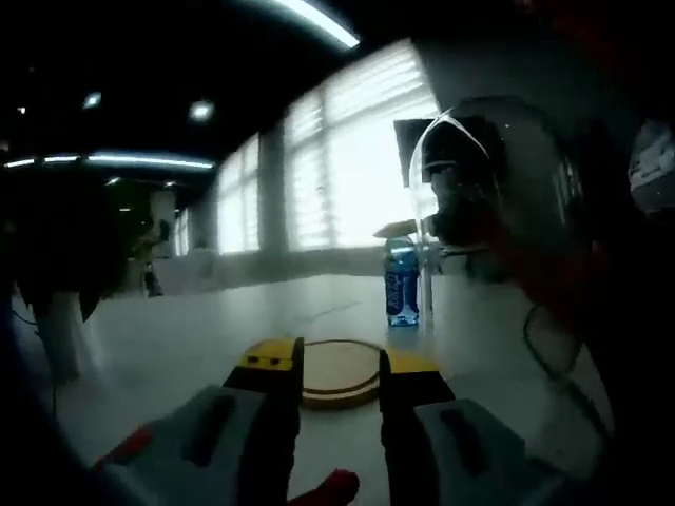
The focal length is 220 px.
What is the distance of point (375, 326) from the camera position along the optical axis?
18.04 inches

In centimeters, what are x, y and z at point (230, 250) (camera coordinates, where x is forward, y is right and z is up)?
(361.2, -200.5, -8.9)

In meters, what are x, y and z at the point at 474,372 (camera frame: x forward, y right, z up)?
(0.218, 0.171, -0.166)

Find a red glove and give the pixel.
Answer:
[326, 490]

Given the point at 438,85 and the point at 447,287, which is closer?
the point at 447,287

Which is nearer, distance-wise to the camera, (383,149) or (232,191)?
(383,149)

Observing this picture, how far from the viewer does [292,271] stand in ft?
8.20

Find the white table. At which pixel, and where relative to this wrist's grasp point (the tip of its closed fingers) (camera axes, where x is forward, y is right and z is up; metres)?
(190, 337), offset (0.235, -0.321, -0.146)

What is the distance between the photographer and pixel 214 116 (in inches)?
101.83

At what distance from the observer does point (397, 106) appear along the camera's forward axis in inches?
62.40

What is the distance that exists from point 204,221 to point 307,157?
374.4 cm

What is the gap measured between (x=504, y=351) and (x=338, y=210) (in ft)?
6.22

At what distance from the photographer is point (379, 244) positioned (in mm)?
1779

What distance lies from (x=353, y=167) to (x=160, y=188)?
4.57 metres

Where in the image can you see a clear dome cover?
(496, 190)

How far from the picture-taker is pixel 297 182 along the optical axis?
7.941ft

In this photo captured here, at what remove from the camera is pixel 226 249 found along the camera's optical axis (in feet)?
12.28

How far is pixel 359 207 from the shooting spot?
6.212 ft

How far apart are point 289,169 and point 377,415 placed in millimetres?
2685

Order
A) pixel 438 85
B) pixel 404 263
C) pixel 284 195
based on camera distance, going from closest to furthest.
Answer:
1. pixel 404 263
2. pixel 438 85
3. pixel 284 195
